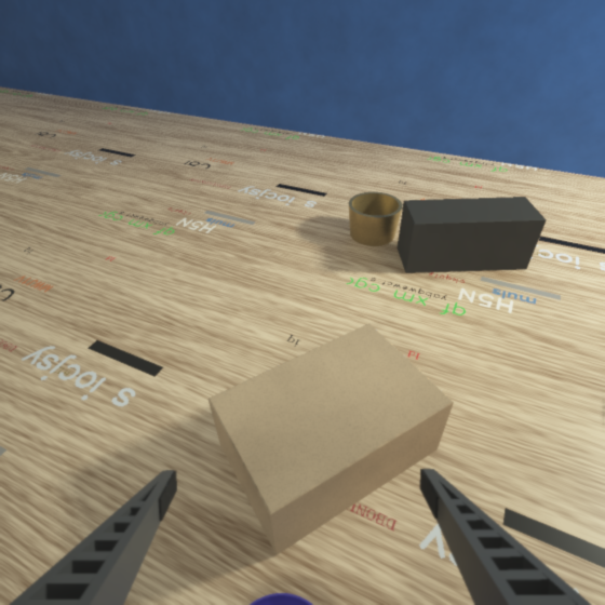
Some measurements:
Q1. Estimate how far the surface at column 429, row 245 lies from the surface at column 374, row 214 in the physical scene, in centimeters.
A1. 10.6

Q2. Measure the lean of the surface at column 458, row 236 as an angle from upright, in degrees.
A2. 0

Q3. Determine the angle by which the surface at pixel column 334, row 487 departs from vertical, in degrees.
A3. 0

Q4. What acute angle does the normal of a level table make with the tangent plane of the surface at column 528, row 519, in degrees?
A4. 90

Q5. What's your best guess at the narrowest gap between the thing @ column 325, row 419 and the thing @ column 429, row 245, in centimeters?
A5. 13.6

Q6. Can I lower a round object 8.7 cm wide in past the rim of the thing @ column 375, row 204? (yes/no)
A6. no

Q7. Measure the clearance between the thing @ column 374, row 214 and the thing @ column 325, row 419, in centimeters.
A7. 17.3

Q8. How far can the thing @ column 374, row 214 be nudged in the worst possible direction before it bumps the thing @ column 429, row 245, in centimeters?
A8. 0.9

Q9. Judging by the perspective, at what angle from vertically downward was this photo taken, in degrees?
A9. 49

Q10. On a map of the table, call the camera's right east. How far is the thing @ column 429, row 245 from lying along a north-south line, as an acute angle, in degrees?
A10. 90

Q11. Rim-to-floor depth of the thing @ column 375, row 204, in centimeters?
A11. 3.4

